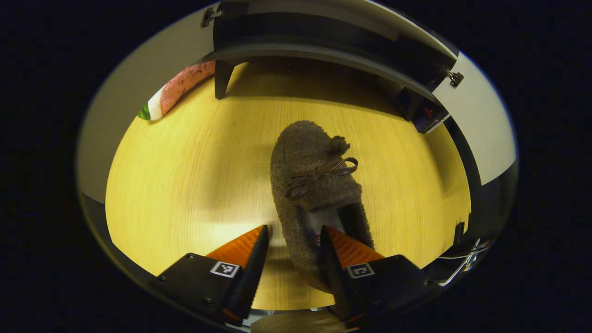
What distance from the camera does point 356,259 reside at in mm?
84

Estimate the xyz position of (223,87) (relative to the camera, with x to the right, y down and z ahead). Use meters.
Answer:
(-0.151, -0.189, 0.233)

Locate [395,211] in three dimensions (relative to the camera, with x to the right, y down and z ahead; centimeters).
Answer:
(16.7, 8.3, 19.9)

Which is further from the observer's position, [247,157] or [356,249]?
[247,157]

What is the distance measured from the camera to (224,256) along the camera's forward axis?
3.31 inches

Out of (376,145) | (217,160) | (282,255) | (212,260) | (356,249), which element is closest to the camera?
(212,260)

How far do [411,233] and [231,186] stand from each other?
319 mm

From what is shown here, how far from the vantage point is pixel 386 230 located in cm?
18.4

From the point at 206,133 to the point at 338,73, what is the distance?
42.3 centimetres

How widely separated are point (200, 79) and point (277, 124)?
27.5 cm

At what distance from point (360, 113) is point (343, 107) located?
43mm

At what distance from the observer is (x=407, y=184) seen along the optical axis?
0.22 m

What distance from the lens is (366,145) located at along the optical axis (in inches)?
9.67

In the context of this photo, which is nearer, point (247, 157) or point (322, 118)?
point (247, 157)

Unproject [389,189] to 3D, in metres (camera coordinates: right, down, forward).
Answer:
(0.158, 0.041, 0.214)

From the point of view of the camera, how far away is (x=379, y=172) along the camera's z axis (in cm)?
22.5

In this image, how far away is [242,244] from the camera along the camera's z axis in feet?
0.35

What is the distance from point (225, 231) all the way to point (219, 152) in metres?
0.13

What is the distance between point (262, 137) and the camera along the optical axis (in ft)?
0.74

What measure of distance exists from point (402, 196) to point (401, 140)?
0.15 metres

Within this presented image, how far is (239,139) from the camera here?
22.0 centimetres

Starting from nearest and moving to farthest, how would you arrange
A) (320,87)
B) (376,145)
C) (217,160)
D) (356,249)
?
(356,249)
(217,160)
(376,145)
(320,87)

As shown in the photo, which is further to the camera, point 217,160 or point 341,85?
point 341,85
